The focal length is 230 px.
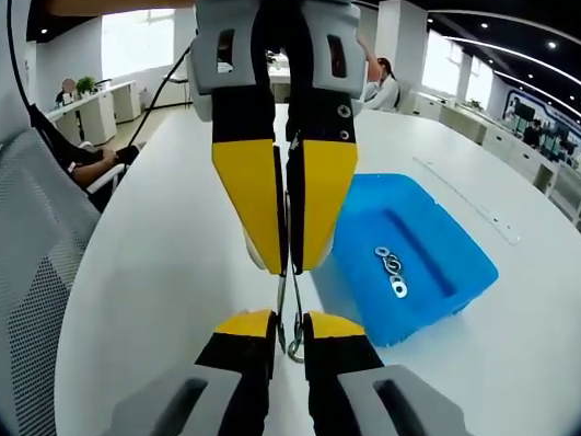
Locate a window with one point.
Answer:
(141,43)

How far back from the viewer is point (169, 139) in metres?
0.430

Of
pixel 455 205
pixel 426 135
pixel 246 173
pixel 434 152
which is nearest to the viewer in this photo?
pixel 246 173

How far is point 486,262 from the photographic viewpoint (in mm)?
145

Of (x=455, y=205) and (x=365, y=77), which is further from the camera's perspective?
(x=455, y=205)

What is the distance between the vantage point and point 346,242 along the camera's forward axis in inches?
7.42

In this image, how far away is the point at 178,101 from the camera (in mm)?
3658

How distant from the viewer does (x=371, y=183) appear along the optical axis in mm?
247

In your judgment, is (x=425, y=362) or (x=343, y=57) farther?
(x=425, y=362)

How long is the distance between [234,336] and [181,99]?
4.719m

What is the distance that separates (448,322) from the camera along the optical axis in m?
0.156

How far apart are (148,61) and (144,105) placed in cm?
91.2

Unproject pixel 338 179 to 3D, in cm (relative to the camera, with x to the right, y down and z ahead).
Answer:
(1.7, -1.3, 7.8)

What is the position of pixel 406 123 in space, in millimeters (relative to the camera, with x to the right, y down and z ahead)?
(432, -348, 730)

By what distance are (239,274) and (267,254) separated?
0.408 feet

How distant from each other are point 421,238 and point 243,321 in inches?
8.51

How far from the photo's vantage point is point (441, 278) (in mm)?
191

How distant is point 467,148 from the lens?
24.78 inches
